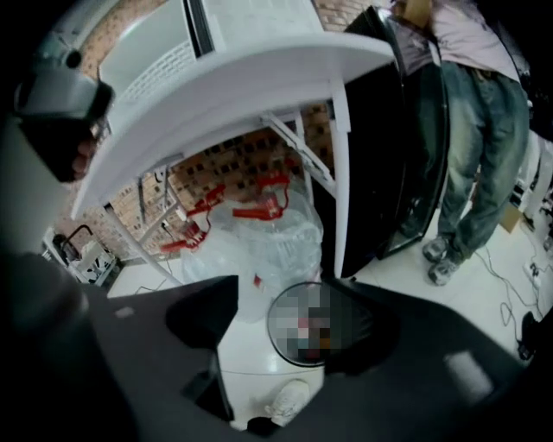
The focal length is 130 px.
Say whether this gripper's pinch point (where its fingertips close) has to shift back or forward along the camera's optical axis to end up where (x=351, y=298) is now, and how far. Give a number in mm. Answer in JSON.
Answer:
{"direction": "back", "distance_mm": 52}

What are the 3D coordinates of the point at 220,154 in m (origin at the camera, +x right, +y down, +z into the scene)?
(-0.308, -0.340, 0.642)

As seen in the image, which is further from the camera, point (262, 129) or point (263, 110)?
point (262, 129)

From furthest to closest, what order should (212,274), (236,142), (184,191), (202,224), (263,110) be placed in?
(184,191), (236,142), (202,224), (212,274), (263,110)

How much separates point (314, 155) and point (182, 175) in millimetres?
775

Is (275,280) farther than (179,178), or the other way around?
(179,178)

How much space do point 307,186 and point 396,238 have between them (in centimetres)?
51.4

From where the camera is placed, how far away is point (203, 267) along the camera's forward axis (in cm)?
32.4

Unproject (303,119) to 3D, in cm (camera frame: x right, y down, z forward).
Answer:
(13.4, -49.1, 56.0)

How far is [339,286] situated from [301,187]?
0.592m

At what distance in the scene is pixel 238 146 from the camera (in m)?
0.628

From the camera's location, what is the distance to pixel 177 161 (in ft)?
1.580

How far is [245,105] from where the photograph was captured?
0.572 feet

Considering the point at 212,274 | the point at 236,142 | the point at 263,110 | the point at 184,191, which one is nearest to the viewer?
the point at 263,110

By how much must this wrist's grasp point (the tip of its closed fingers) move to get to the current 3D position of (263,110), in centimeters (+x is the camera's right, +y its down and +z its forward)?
(-1.7, -23.5, 7.8)

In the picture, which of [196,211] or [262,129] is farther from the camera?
[262,129]

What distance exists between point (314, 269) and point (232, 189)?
0.633 m

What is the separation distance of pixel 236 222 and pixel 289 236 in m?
0.146

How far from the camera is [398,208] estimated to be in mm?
397

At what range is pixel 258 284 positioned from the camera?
0.455m

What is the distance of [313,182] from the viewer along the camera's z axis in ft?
2.065

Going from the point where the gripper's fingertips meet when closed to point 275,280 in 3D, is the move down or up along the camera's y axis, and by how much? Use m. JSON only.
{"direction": "down", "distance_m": 0.138}

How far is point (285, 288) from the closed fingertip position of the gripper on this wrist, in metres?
0.324

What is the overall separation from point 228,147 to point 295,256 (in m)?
0.640

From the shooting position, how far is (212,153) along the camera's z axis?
0.632 meters

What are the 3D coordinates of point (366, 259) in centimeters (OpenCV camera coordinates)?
(40.8, 19.4, 50.9)

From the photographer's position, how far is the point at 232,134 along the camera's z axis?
0.478 meters
